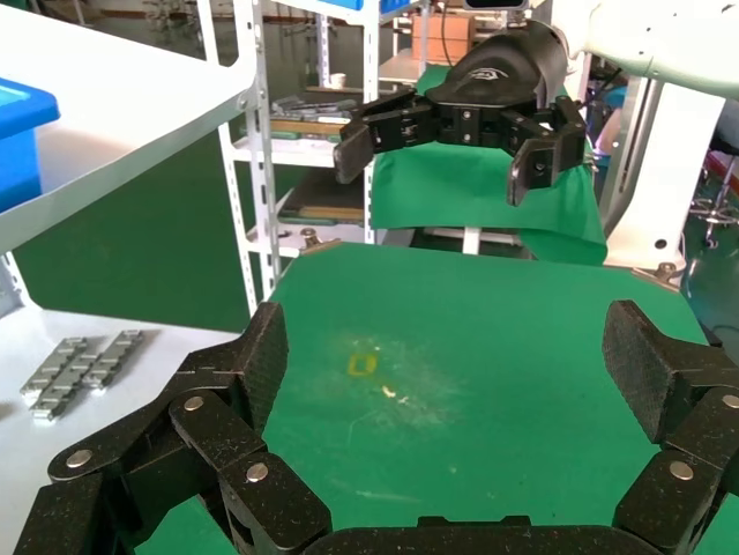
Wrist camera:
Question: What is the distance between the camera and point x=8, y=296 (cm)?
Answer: roughly 86.2 cm

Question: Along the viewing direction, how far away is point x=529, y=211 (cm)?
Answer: roughly 133.5 cm

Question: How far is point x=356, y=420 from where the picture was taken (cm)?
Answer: roughly 51.9 cm

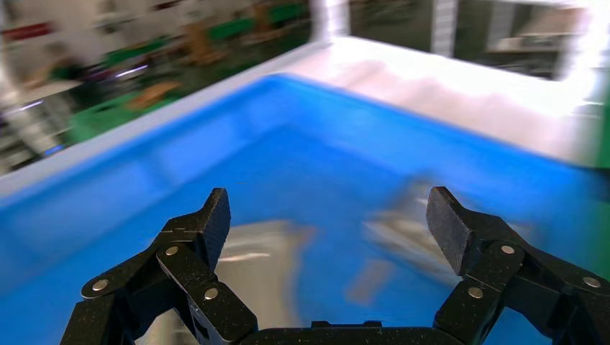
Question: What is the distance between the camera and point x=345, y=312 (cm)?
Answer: roughly 28.1 cm

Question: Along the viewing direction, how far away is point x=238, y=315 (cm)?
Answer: roughly 8.1 cm

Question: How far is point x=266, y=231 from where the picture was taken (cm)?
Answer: roughly 36.1 cm

